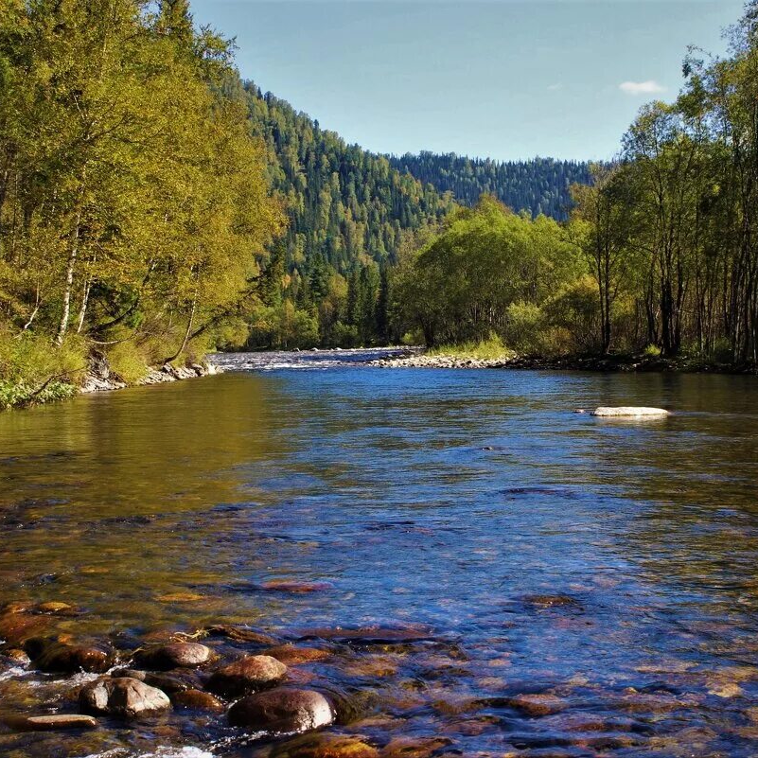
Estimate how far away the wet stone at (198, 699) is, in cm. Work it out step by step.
Endpoints: (171, 696), (224, 704)
True size ≈ 27.3 cm
Size in pixels = √((224 - 171)² + (704 - 696)²) = 54 px
Focal length ≈ 840 px
Distance = focal length × true size / size in pixels = 840 × 27.3 / 54 = 424.7 cm
